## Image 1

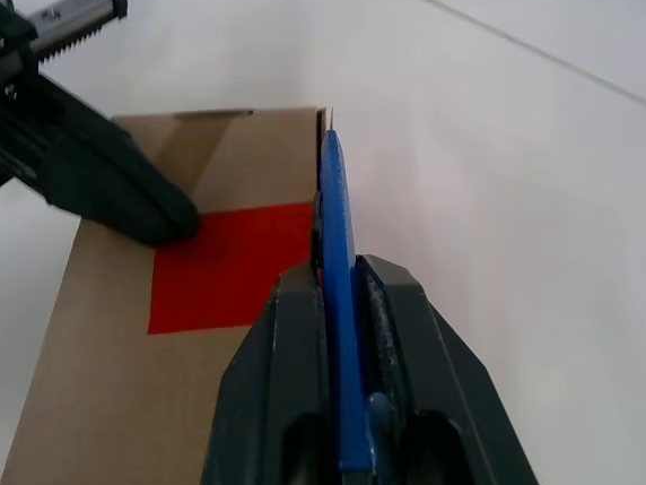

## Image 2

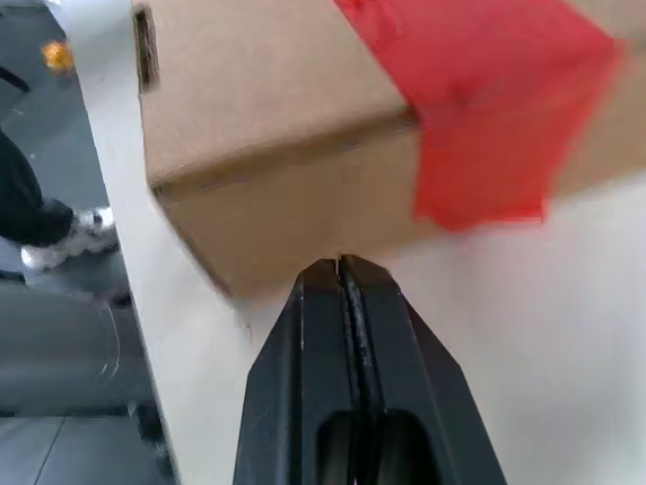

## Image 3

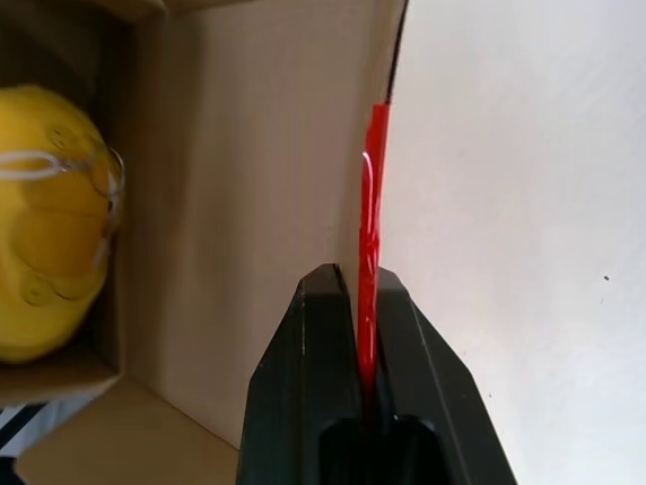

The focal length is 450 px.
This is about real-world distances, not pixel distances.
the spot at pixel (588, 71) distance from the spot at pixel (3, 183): 9.0 in
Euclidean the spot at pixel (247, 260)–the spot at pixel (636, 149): 6.9 in
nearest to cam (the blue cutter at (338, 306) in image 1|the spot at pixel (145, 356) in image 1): the blue cutter at (338, 306) in image 1
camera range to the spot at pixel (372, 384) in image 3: 2.5 in
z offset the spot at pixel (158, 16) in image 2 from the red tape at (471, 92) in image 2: 1.1 in
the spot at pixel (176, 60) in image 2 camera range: 4.4 in
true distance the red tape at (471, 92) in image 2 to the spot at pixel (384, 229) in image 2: 1.6 in
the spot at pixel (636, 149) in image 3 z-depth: 7.6 in
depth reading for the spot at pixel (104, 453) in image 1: 4.9 in
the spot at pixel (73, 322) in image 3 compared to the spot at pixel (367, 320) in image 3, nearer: the spot at pixel (367, 320) in image 3
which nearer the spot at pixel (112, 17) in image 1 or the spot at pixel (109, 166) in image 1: the spot at pixel (109, 166) in image 1
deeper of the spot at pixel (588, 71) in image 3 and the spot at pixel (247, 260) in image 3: the spot at pixel (588, 71) in image 3
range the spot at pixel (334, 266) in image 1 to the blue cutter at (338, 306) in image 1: 0.4 in
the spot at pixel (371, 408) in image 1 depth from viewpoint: 2.5 in
